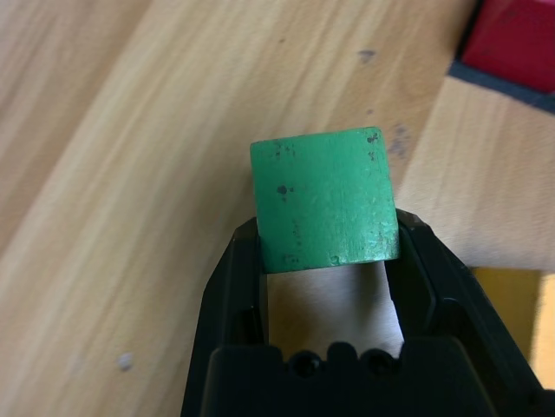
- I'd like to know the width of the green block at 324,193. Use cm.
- That'd be about 4.0 cm.
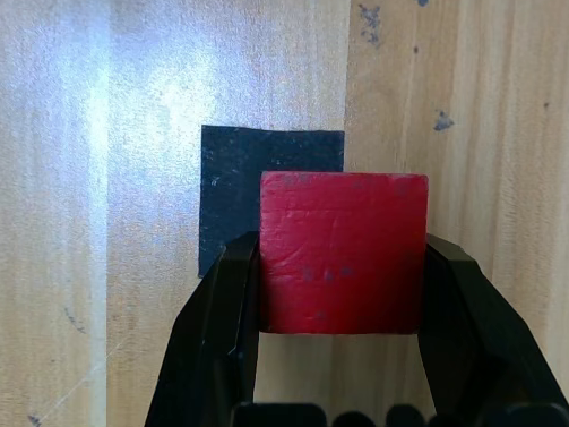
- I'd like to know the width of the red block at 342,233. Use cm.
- That'd be about 4.3 cm.
